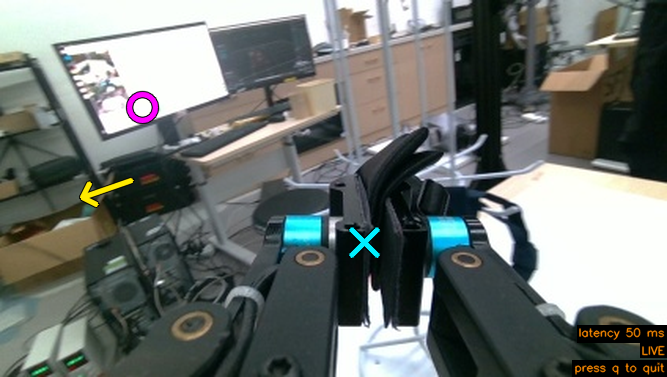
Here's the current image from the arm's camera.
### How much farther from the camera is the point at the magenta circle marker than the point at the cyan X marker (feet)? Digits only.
4.4

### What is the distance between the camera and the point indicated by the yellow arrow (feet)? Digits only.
8.0

